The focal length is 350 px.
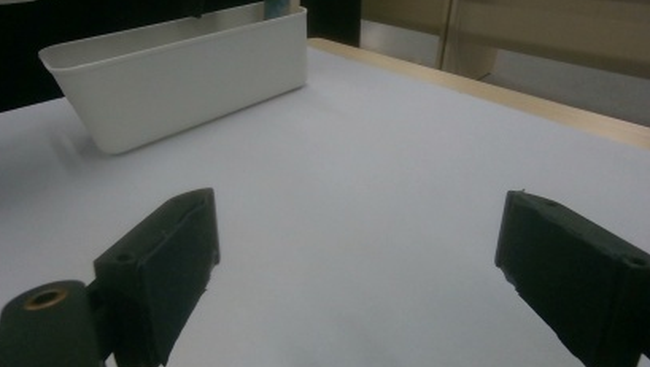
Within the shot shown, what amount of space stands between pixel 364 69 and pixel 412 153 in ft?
0.745

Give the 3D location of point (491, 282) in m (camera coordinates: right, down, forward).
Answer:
(0.106, 0.062, 0.218)

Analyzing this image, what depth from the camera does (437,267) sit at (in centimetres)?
22.9

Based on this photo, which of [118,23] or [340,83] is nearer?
[340,83]

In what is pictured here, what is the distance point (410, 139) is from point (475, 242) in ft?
0.466

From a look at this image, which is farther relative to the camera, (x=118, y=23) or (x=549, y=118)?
(x=118, y=23)

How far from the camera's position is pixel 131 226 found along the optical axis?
27.3 cm

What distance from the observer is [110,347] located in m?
0.063

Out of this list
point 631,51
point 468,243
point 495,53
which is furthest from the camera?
point 495,53

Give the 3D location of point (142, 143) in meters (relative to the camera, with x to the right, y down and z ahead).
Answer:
(-0.193, -0.042, 0.364)

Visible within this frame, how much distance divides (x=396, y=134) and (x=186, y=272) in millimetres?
313

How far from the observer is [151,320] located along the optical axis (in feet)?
0.213

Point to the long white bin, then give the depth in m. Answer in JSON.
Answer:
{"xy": [188, 72], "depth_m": 0.357}

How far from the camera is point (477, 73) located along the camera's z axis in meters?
2.034

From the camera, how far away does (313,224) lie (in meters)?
0.266

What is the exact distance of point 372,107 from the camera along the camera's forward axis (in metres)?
0.416

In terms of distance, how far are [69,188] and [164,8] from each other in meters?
0.406

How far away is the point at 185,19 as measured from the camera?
1.421ft
